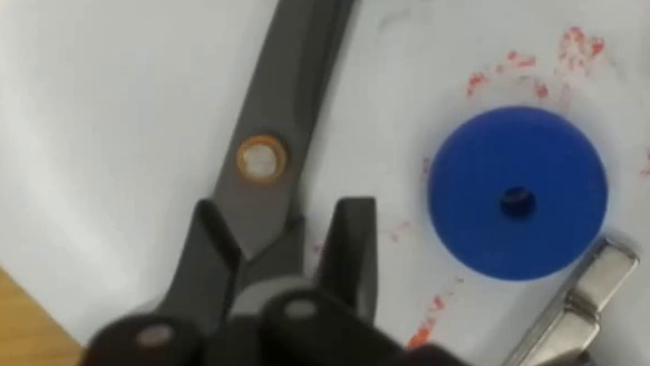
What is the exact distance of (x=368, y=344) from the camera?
10.7cm

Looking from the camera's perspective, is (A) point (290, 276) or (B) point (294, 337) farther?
(A) point (290, 276)

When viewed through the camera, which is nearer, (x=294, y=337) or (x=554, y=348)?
(x=294, y=337)

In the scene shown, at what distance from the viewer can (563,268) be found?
16.9cm

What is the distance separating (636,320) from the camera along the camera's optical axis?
0.181 meters

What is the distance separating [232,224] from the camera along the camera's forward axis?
18.0 cm

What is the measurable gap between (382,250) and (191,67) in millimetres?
57

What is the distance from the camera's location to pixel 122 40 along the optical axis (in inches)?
6.99

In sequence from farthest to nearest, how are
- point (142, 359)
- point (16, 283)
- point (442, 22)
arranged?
1. point (16, 283)
2. point (442, 22)
3. point (142, 359)

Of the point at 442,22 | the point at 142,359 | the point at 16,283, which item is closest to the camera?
the point at 142,359

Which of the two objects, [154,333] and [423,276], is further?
[423,276]

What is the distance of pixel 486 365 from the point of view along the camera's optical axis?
0.190 meters

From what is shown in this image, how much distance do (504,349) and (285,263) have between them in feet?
0.178

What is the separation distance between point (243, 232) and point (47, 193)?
46mm

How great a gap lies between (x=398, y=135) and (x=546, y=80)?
0.111 ft

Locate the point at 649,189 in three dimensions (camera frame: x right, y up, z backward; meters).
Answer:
(0.070, -0.002, -0.171)

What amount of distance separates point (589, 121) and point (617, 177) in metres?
0.014

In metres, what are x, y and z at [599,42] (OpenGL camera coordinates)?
(0.057, 0.029, -0.162)

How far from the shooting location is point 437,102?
17.1 centimetres

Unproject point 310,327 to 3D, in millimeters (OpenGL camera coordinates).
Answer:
(-2, -19, -114)

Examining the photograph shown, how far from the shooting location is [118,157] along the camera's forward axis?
7.35 inches

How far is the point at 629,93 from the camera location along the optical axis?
16.4cm
